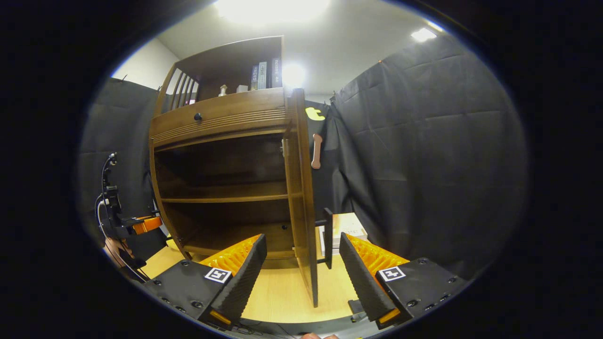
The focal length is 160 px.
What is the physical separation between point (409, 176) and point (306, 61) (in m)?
1.718

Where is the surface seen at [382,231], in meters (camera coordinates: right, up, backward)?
(0.593, -0.492, -0.931)

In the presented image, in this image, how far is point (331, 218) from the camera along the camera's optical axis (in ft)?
0.674

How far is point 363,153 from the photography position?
1122 millimetres

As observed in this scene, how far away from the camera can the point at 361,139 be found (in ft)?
3.711

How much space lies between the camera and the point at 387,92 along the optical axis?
737 mm

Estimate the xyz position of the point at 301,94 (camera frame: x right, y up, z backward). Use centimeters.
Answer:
(-0.1, 9.9, -14.7)

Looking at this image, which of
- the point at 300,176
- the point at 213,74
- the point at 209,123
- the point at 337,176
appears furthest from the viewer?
the point at 337,176

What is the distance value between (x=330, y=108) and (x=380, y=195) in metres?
1.282

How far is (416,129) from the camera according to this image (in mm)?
607

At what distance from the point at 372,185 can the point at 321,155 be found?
571mm

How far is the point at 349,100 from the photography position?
122.5 cm

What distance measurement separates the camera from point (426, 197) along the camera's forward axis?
1.899 ft

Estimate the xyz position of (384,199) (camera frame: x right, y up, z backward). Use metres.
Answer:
(0.562, -0.209, -0.916)

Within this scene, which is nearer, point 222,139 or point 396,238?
point 222,139

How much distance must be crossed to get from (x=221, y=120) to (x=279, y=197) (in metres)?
0.321

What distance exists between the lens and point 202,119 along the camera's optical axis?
14.81 inches

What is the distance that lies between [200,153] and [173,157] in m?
0.155

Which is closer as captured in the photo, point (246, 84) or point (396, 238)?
point (246, 84)

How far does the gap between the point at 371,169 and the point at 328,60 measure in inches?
58.02

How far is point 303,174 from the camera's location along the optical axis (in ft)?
0.518

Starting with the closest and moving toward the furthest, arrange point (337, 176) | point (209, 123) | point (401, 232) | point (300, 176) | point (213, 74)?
point (300, 176), point (209, 123), point (213, 74), point (401, 232), point (337, 176)

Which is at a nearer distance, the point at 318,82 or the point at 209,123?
the point at 209,123
